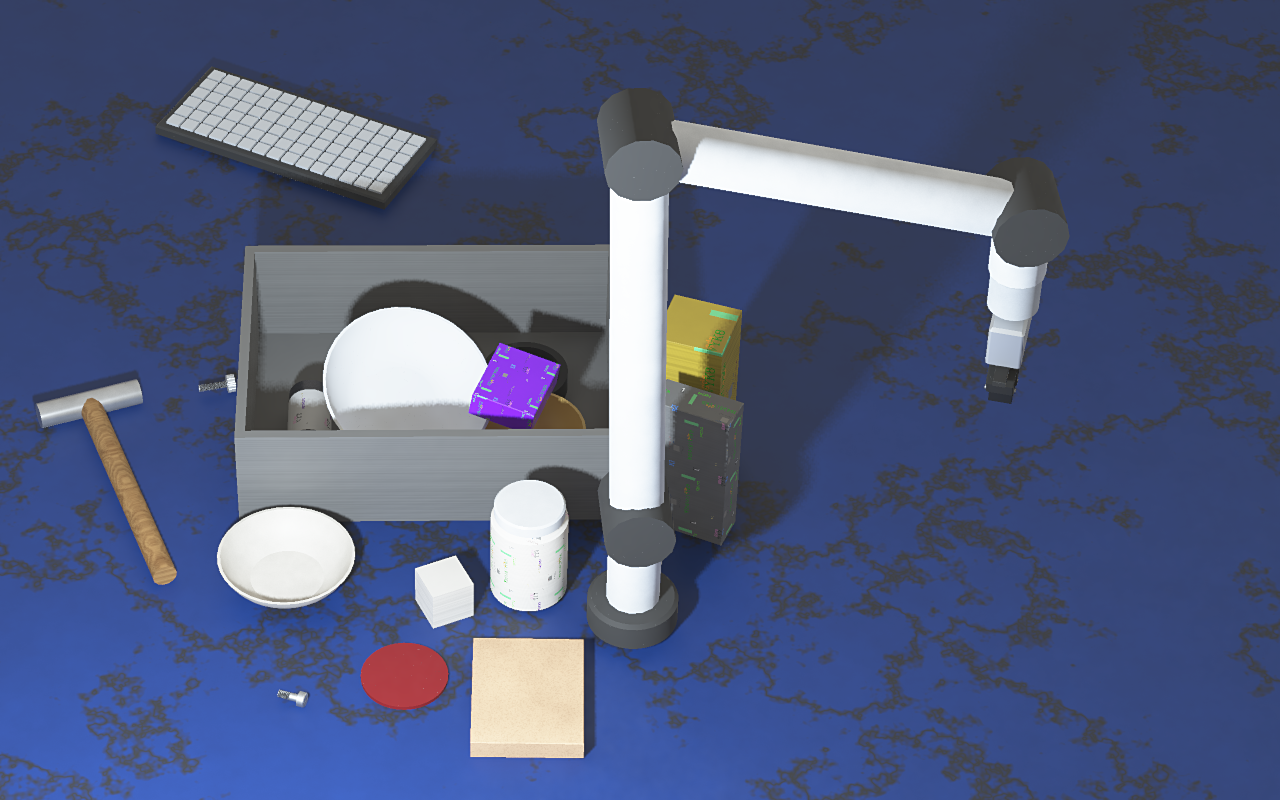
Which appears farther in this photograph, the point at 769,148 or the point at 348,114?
the point at 348,114

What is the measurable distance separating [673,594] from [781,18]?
1029 millimetres

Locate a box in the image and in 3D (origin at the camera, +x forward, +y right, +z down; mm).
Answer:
[527,698], at (3483, -110, 292)

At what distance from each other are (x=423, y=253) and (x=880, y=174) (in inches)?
29.77

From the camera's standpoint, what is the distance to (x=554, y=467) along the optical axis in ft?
11.961

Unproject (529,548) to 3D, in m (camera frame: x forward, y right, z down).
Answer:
(3.530, -0.110, 0.147)

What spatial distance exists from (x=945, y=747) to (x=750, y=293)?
0.693m

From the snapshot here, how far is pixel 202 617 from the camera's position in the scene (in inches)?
140.86

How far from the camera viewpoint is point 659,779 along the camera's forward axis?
3440mm

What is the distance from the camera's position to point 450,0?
4.354 m

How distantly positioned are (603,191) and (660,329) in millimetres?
807

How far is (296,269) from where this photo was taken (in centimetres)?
383.0

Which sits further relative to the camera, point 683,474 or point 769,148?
point 683,474

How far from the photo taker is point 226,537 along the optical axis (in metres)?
3.612

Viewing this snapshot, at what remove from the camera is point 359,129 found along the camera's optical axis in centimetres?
413.5

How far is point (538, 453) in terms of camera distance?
11.914 ft

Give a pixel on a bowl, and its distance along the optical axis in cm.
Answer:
(286, 557), 363.8 cm

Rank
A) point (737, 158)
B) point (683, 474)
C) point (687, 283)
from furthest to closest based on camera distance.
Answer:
1. point (687, 283)
2. point (683, 474)
3. point (737, 158)

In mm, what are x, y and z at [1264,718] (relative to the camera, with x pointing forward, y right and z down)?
(3525, 619, 316)
